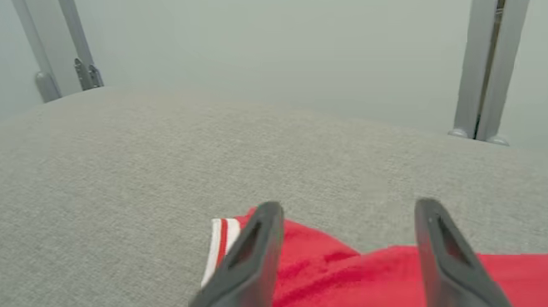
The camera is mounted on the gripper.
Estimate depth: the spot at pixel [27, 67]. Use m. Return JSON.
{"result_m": 1.147}
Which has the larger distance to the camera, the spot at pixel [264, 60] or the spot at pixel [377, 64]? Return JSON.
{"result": "spot at pixel [264, 60]"}
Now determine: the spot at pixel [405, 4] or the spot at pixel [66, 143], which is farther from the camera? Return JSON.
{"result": "spot at pixel [405, 4]"}
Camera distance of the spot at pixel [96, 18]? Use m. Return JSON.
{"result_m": 1.128}
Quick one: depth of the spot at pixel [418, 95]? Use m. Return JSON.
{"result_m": 0.713}
